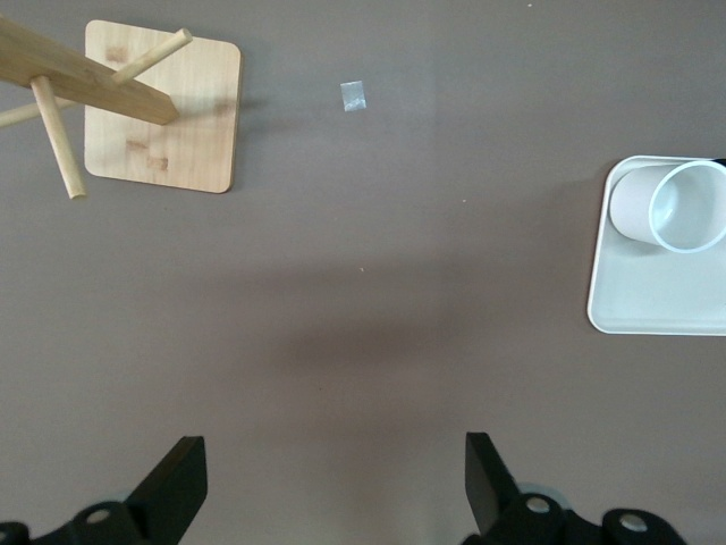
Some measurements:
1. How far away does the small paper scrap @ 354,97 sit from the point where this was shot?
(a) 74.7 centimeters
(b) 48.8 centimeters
b
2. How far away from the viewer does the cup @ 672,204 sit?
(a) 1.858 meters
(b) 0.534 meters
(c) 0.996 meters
b
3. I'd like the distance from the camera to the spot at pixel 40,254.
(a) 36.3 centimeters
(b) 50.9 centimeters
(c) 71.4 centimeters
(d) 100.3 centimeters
b
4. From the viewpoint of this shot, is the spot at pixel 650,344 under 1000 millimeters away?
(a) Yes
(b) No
a
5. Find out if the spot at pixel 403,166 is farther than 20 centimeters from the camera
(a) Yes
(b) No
a
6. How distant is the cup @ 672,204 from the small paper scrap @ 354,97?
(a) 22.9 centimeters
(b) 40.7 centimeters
b
